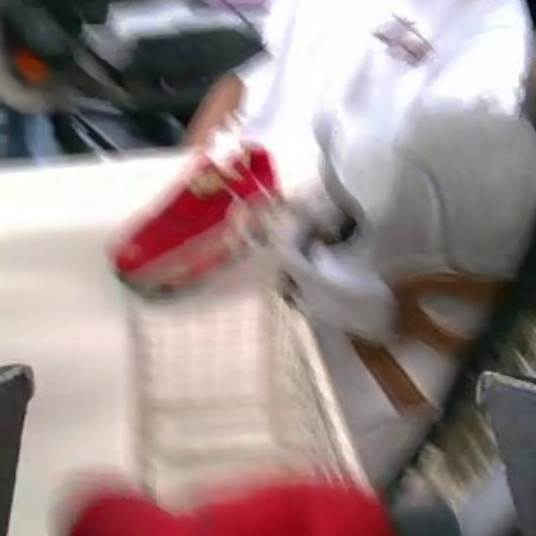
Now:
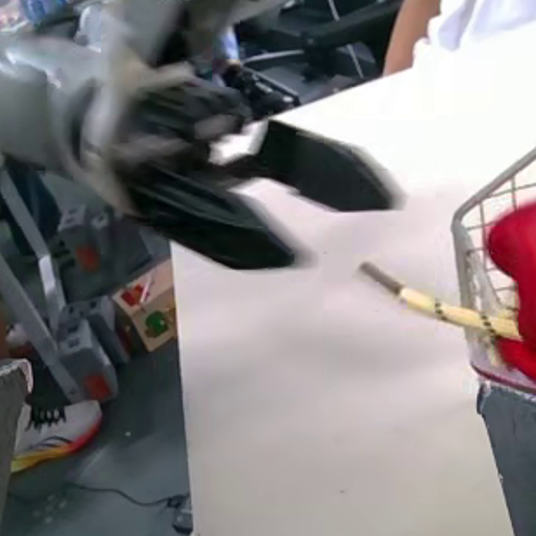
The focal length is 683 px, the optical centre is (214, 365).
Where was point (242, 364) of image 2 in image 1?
out of view
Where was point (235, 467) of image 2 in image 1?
out of view
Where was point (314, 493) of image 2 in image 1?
out of view
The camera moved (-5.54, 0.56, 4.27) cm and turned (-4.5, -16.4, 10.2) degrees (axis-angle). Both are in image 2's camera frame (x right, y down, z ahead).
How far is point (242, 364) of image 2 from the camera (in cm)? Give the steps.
Match in image 1: out of view, so can't triangulate
Depth by eye ~ 41.7 cm
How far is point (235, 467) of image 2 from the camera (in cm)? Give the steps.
Match in image 1: out of view, so can't triangulate
Depth by eye ~ 36.2 cm
